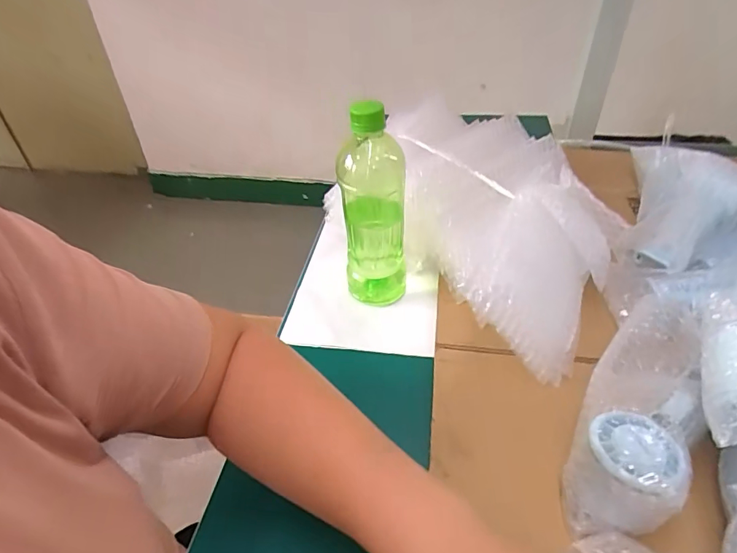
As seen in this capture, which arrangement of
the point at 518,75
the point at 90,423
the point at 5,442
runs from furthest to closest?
the point at 518,75
the point at 90,423
the point at 5,442

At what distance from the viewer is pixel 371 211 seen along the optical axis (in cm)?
45.4

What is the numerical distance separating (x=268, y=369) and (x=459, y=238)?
0.765 ft

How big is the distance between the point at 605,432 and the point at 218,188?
5.126ft

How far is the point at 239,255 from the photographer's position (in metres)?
1.821

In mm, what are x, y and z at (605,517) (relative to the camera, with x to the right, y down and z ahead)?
(154, 156, 297)

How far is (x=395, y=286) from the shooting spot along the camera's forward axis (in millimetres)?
491

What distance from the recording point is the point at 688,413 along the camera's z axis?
324 mm

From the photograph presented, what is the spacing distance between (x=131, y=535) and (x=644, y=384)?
34.4cm

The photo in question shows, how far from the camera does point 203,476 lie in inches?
34.71

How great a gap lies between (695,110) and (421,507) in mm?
1359

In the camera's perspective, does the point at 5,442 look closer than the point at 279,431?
Yes

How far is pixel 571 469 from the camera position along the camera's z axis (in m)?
0.310

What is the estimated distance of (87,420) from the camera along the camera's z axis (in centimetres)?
23.1

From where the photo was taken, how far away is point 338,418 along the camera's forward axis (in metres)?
0.301

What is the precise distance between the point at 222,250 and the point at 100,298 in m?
1.617

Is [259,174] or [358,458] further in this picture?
[259,174]

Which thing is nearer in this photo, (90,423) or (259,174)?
(90,423)

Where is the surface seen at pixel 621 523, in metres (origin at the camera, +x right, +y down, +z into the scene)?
(0.161, 0.158, 0.293)

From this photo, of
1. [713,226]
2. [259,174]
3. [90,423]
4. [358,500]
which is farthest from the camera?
[259,174]

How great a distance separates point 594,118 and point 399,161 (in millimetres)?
452

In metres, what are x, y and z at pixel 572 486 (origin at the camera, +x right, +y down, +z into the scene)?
(0.138, 0.142, 0.311)

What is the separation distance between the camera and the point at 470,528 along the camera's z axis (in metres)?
0.242
